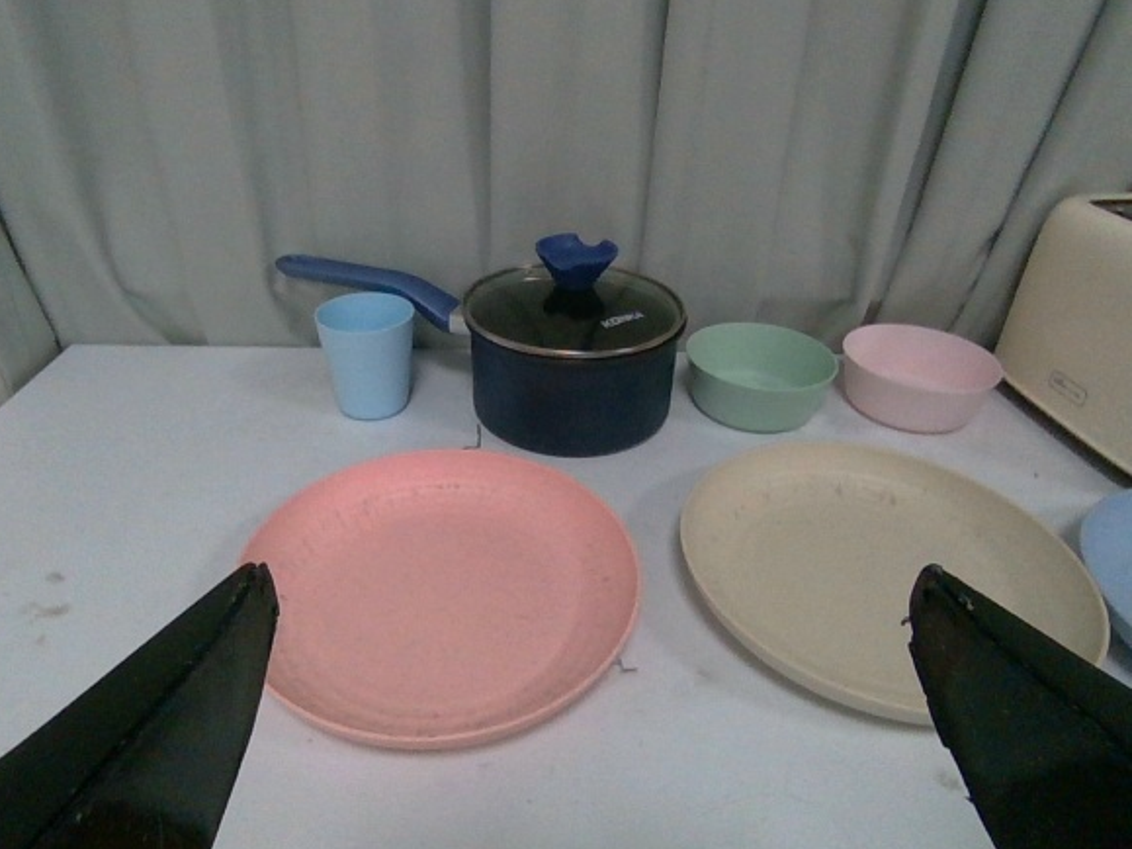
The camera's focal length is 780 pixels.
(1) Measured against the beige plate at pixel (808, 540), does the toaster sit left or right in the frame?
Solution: right
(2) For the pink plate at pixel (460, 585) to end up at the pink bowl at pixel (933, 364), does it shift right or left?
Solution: right
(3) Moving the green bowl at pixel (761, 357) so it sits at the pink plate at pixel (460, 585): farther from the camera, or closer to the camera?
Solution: closer
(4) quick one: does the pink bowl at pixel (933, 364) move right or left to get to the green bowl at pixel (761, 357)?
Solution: left
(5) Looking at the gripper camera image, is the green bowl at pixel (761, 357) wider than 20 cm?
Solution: no
